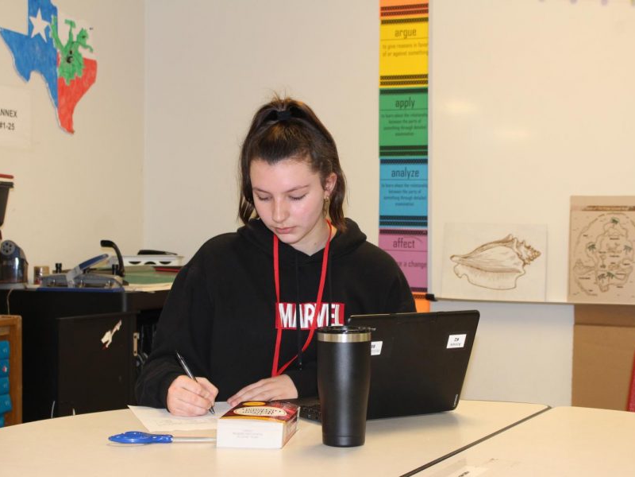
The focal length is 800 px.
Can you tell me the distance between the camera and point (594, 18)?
3.07 metres

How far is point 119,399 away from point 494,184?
5.47ft

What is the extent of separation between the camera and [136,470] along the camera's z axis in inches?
44.3

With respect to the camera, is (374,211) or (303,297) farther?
(374,211)

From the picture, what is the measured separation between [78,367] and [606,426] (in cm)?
185

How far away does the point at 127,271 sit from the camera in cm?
334

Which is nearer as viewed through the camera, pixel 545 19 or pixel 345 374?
pixel 345 374

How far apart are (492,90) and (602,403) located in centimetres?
129

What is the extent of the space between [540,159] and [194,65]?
5.53ft

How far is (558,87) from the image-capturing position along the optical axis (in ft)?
10.2

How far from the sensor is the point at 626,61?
303cm

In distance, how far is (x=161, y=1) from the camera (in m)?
3.85

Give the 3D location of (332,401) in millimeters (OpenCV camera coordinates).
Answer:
(24, 251, 1229)

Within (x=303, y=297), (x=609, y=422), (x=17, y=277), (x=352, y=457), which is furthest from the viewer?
(x=17, y=277)

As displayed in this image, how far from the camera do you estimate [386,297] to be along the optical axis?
74.5 inches

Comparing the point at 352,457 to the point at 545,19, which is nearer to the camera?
the point at 352,457

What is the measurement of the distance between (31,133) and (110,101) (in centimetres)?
57

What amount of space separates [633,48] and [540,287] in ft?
3.19

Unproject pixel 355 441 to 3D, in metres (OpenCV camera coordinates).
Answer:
(0.06, 0.32, 1.26)

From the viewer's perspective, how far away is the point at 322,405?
4.10 ft

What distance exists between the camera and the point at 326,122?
3563 millimetres

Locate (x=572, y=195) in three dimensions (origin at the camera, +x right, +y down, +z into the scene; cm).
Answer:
(99, -17, 311)

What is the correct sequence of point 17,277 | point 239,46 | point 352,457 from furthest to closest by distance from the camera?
point 239,46 > point 17,277 > point 352,457
